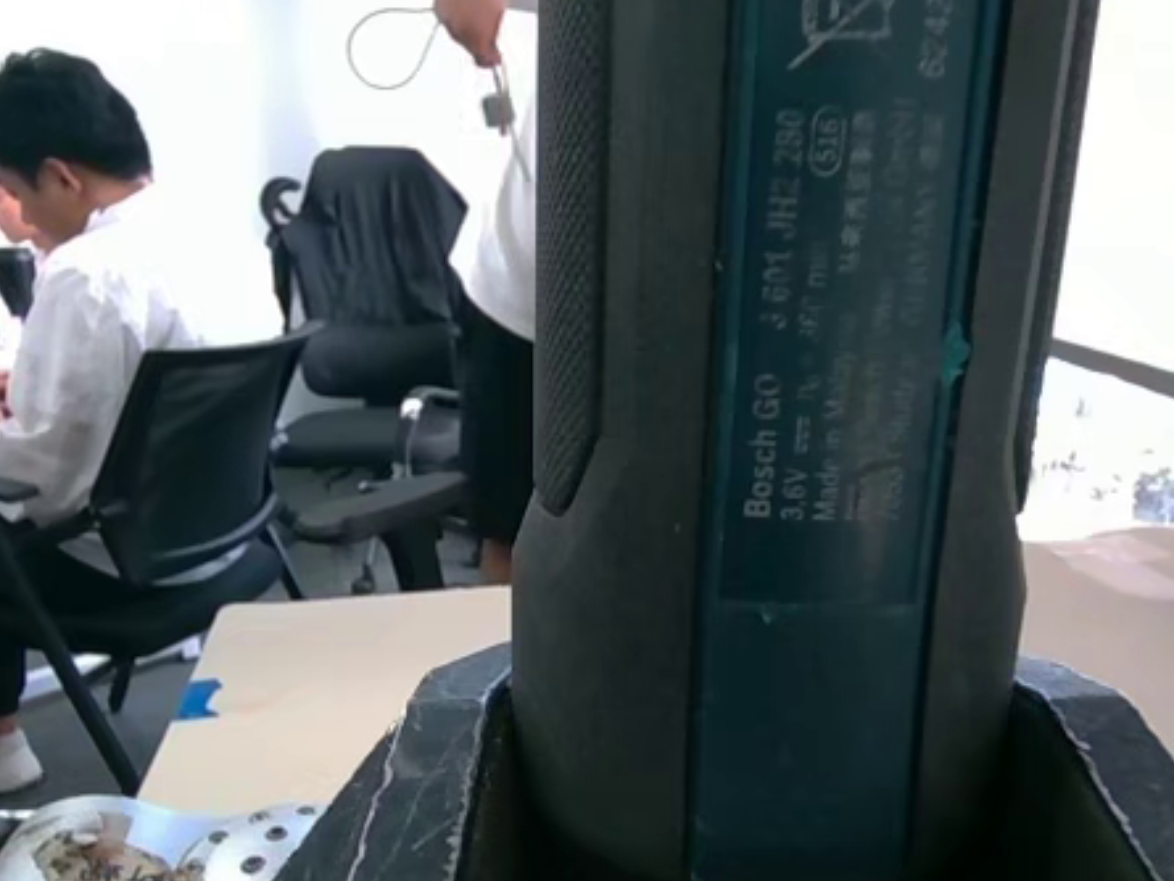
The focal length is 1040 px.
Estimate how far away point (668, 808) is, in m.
0.068
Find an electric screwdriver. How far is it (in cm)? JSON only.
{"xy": [808, 138], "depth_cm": 5.7}
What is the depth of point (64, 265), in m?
1.400
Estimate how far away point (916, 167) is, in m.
0.058
